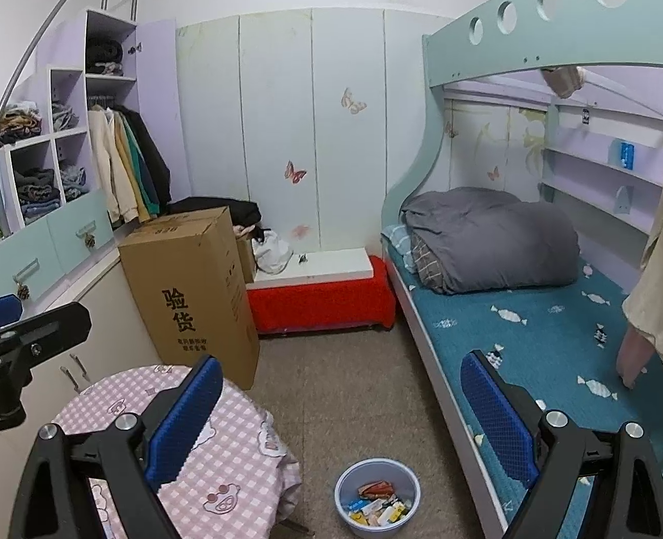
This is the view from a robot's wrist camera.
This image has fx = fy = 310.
camera to the pale blue basin at (377, 497) distance pls
A: 1.76 metres
B: 0.84 metres
Answer:
B: 0.84 metres
Could you estimate how far point (361, 114) is from the camera?
A: 0.78 metres
B: 0.38 metres
C: 1.57 metres
D: 0.19 metres
Answer:
C: 1.57 metres
Which is farther from the spot the photo was taken from, the pink checked cloth at (217, 464) or point (559, 186)?
A: point (559, 186)
B: the pink checked cloth at (217, 464)
Answer:
A: point (559, 186)
the camera and point (489, 204) more than 1 metre apart?
A: Yes
B: No
Answer:
A: Yes
What's the range from the camera to point (434, 46)?
A: 0.39 metres
B: 1.24 metres
C: 2.23 metres
D: 0.69 metres
Answer:
B: 1.24 metres
How much distance separates the camera from point (591, 292)?
A: 0.13 metres
B: 1.17 metres
C: 0.56 metres
D: 0.26 metres
Answer:
B: 1.17 metres
Checking: how far is point (447, 323) from my camera right now?
A: 2.05 metres
B: 1.14 metres
Answer:
B: 1.14 metres
